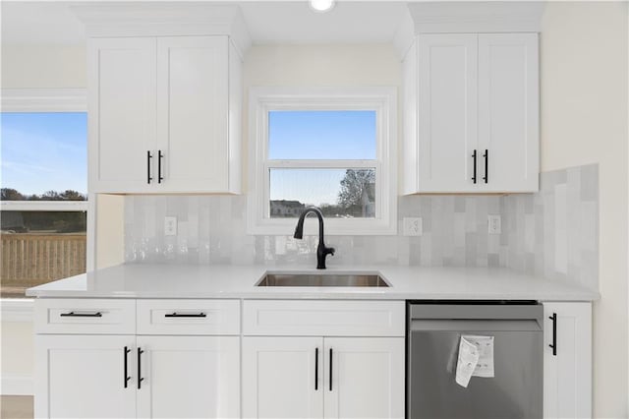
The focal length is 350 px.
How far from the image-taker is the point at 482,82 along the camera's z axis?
6.18ft

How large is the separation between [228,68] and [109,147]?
2.57ft

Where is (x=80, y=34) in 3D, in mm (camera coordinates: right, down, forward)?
(-1469, -1093, 2217)

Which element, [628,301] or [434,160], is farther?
[434,160]

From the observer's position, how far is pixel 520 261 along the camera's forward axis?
2.06 m

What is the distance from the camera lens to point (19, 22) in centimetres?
209

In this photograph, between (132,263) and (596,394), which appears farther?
(132,263)

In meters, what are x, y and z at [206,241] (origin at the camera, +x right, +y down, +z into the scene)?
(-0.69, 0.21, 2.28)

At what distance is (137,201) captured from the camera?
90.7 inches

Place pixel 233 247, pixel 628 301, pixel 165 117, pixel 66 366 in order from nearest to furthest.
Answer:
1. pixel 628 301
2. pixel 66 366
3. pixel 165 117
4. pixel 233 247

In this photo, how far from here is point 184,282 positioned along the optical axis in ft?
5.77

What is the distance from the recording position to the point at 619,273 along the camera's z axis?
138 centimetres

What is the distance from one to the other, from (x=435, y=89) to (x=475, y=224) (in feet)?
2.95

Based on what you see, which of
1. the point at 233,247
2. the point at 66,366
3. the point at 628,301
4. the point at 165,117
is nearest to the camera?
the point at 628,301

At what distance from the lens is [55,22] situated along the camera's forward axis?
6.81ft

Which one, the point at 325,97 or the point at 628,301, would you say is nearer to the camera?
the point at 628,301

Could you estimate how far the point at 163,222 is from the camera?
2293 millimetres

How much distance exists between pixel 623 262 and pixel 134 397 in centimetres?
210

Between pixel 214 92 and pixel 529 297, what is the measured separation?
183cm

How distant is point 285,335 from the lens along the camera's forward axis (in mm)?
1562

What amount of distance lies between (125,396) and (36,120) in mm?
2054

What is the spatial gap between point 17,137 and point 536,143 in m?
3.35

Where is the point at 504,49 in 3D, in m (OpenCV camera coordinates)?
(1.02, -0.86, 1.90)
